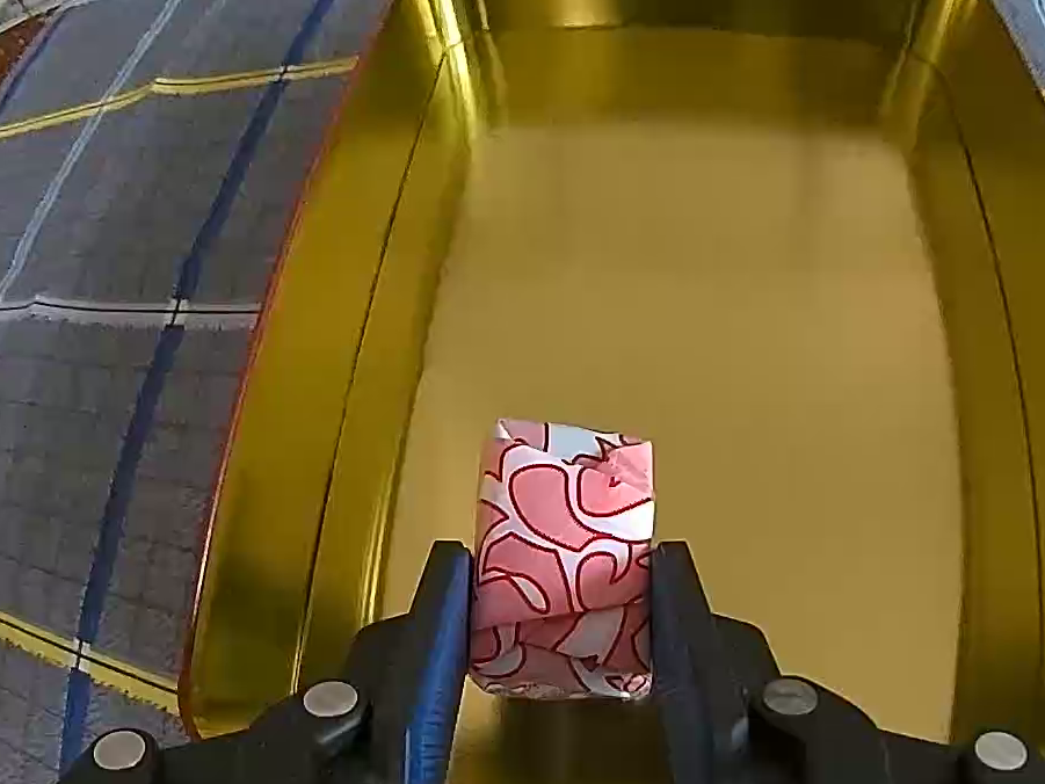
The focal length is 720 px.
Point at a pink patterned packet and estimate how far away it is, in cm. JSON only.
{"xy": [567, 500], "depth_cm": 12.2}
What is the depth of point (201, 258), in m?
0.210
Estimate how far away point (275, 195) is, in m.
0.217
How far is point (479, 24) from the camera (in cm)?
22.5
